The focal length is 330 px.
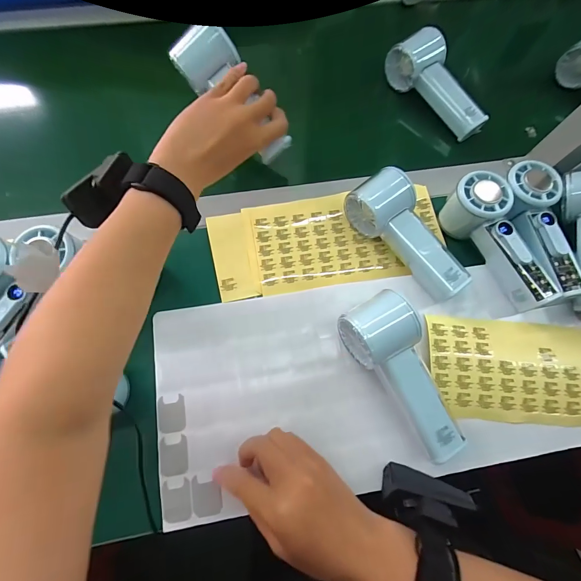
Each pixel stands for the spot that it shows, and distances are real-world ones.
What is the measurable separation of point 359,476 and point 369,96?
0.642 meters

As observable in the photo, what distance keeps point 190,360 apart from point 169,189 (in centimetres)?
16.6

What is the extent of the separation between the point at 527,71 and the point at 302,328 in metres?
0.722

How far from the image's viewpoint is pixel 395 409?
31.0cm

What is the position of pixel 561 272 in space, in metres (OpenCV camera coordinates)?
(0.278, -0.019, 0.334)

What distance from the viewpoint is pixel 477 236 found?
1.197 ft

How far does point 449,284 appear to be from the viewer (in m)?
0.330

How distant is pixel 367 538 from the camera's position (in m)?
0.244

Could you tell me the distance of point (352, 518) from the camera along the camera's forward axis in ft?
0.821

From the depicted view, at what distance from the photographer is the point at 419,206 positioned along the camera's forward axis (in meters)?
0.399

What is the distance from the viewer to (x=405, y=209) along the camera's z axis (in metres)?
0.349

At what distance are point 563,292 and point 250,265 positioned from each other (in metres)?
0.321

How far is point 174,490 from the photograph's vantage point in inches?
11.67

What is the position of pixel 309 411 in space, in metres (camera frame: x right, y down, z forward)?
(0.019, 0.119, 0.322)

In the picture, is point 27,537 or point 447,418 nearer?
point 27,537

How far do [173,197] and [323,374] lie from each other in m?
0.215

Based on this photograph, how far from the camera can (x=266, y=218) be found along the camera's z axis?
0.380 m

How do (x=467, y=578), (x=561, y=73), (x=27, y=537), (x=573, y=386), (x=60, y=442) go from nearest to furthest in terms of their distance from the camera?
1. (x=27, y=537)
2. (x=60, y=442)
3. (x=467, y=578)
4. (x=573, y=386)
5. (x=561, y=73)

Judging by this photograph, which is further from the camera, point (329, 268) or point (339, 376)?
point (329, 268)

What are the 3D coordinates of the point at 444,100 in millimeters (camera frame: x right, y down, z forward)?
(199, -245, 420)

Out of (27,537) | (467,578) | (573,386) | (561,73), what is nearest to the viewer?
(27,537)

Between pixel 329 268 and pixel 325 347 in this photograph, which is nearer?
pixel 325 347

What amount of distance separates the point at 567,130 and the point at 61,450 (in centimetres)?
54.7
